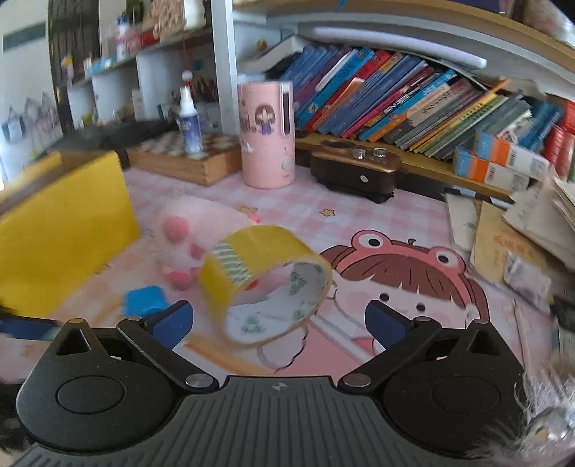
### When carrying the pink plush paw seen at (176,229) past obstacles, does the arm need more clearance than with the yellow tape roll?
no

### To reach the pink plush paw from the image centre, should the gripper move away from or towards the image's right edge?
away from

### Which item needs only a narrow doorway for the arm to carry it through, the pink plush paw or the yellow tape roll?
the pink plush paw

### Suppose the image were accidentally flipped left-to-right. On which side of centre would the pink plush paw then be, left or right?
right

